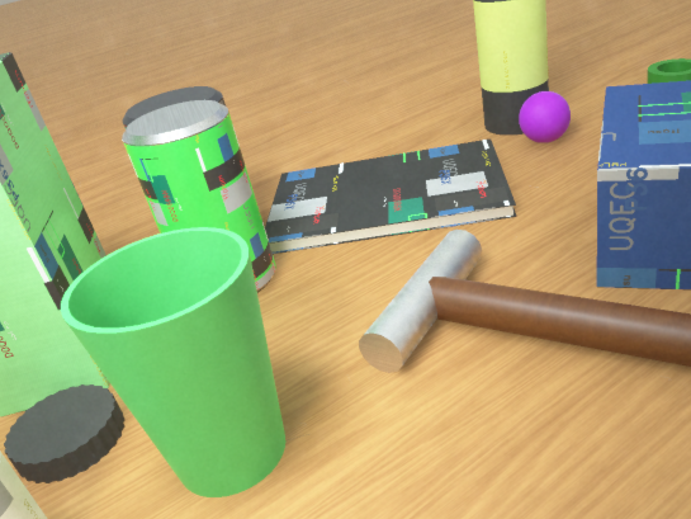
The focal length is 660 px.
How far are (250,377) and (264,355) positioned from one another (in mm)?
14

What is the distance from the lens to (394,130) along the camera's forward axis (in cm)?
66.7

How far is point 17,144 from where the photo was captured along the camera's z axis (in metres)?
0.360

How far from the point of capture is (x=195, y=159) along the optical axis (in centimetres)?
39.2

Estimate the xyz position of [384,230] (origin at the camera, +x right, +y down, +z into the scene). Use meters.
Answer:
(0.029, -0.021, 0.482)

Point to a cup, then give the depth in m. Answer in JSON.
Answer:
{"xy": [188, 354], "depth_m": 0.252}

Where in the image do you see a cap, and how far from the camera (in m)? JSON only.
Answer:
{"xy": [65, 433], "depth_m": 0.344}

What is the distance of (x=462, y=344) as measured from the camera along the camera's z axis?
361mm

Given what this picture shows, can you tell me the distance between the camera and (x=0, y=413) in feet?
1.276

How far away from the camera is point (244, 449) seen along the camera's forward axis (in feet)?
0.955

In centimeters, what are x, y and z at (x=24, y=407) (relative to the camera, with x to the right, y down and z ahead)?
(-18.7, 8.7, 39.0)

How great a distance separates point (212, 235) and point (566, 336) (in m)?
0.182

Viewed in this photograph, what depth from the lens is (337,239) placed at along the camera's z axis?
0.487 metres

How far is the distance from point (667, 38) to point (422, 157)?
0.386 m

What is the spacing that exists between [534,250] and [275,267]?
6.99 inches

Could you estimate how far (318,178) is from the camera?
22.58 inches
